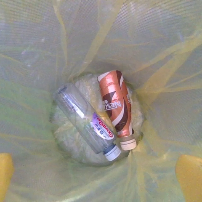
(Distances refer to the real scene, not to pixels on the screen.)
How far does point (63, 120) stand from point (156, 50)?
0.786 ft

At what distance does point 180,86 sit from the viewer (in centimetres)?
21.1

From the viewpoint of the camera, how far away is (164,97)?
259 millimetres

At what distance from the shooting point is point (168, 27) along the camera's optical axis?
0.610 feet

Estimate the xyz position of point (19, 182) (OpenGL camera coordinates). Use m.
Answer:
(-0.083, -0.083, -0.163)

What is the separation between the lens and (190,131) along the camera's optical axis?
18.9cm

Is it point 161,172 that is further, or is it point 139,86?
point 139,86

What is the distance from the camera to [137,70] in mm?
302

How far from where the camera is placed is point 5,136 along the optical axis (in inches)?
7.56

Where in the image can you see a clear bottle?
(83, 121)

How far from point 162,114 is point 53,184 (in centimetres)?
19.5

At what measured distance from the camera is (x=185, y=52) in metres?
0.184

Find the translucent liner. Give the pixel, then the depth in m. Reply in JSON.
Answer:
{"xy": [20, 63], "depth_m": 0.218}

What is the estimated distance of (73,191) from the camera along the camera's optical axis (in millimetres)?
195

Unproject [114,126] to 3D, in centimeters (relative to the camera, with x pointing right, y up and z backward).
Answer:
(2.9, -5.5, -34.9)

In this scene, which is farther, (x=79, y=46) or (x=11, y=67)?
(x=79, y=46)

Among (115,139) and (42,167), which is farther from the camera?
(115,139)

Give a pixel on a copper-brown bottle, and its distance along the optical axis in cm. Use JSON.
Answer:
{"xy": [115, 106], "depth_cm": 33.4}

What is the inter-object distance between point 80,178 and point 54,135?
0.142 m

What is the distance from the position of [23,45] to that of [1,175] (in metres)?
0.173
